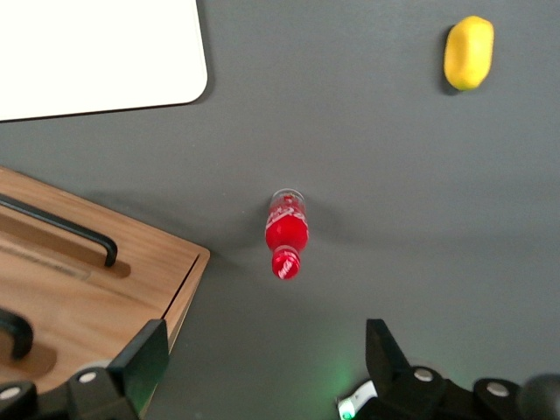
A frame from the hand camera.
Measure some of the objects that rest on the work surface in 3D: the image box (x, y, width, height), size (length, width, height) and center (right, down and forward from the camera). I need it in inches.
1. red soda bottle: [265, 189, 44, 91], [1.9, 1.6, 7.3], [0.3, 0.6, 16.3] in
2. yellow plastic object: [444, 16, 50, 75], [3.1, 1.7, 1.8], [9.1, -7.6, 16.2] in

